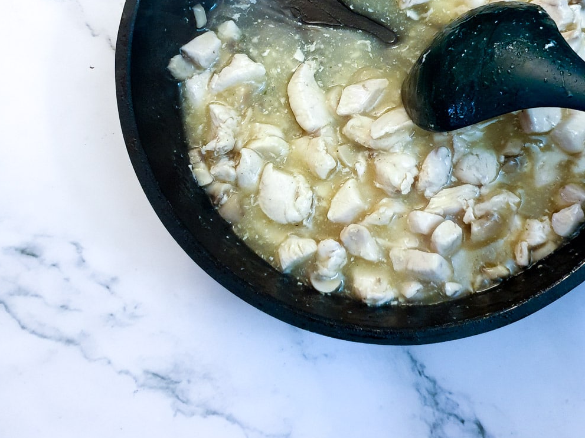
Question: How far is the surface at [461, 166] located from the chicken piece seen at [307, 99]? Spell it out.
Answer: three inches

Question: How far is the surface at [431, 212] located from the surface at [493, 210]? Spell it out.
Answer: one inch

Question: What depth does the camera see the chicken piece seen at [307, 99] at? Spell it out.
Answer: twenty inches

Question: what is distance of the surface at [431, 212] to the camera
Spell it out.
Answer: nineteen inches

